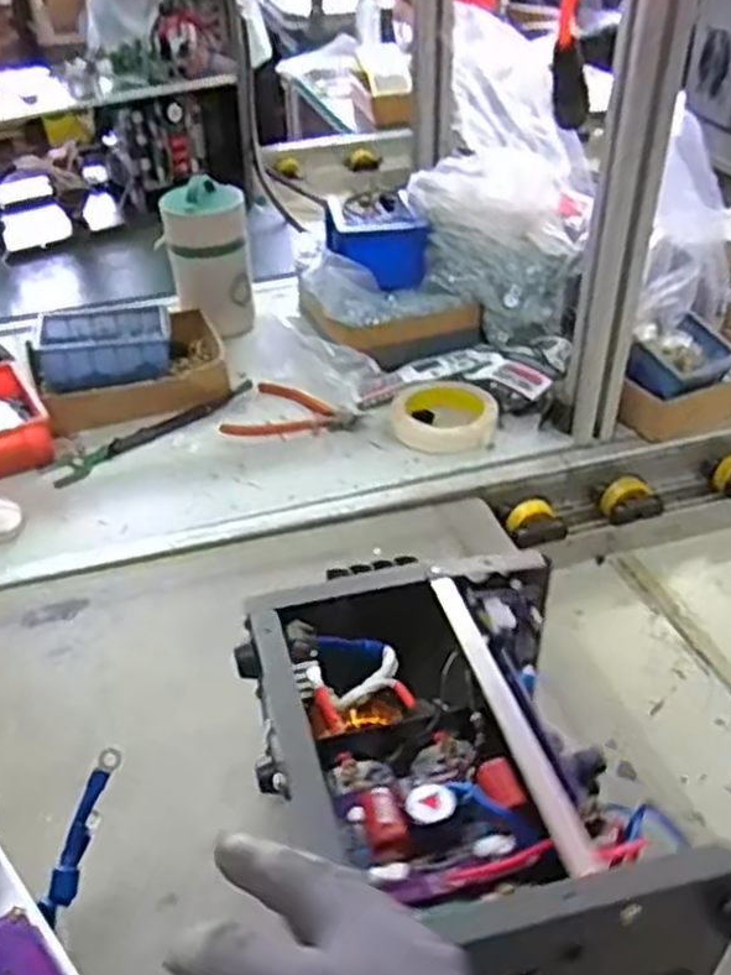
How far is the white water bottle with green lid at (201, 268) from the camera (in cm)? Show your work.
Edges: (198, 176), (225, 340)
Actual size: about 19.7 cm
Apparent size = sqrt((225 - 198)^2 + (340 - 176)^2) = 166 px
Focal length: about 880 px
Depth = focal length * actual size / apparent size = 880 * 19.7 / 166 = 104.4 cm
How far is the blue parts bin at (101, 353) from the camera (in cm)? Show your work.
Edges: (30, 356), (172, 340)
Actual size: about 15.9 cm
Apparent size = sqrt((172 - 30)^2 + (356 - 340)^2) = 143 px
Depth = focal length * actual size / apparent size = 880 * 15.9 / 143 = 97.8 cm
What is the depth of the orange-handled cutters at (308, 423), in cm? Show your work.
Edges: (222, 422), (358, 421)
Actual size: about 14.3 cm
Apparent size = sqrt((358 - 222)^2 + (422 - 421)^2) = 136 px
Depth = focal length * actual size / apparent size = 880 * 14.3 / 136 = 92.5 cm
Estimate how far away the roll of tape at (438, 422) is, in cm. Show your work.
Edges: (389, 417), (498, 417)
Actual size: about 11.2 cm
Apparent size = 498 - 389 = 109 px
Depth = focal length * actual size / apparent size = 880 * 11.2 / 109 = 90.4 cm
